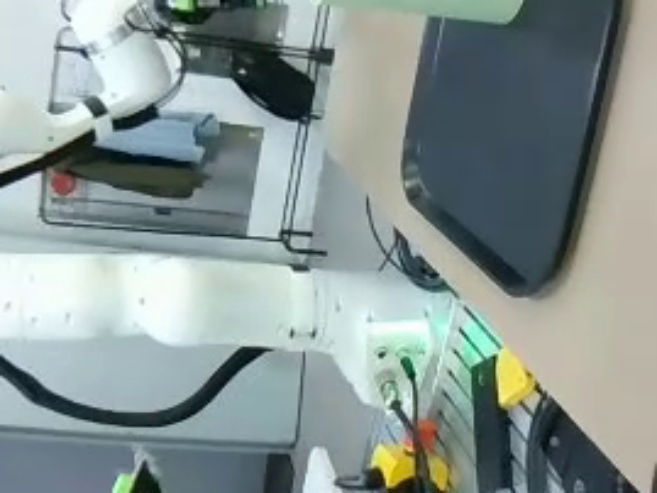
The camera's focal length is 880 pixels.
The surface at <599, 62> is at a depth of 0.54 meters.
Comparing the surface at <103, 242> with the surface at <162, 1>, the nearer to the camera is the surface at <162, 1>.
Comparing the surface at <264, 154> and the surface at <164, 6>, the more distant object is the surface at <264, 154>.
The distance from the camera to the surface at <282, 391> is 5.14 meters.
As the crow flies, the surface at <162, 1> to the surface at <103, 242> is 3.55 meters.
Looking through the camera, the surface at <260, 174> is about 4.60 meters away.
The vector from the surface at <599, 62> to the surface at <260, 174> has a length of 4.11 meters.
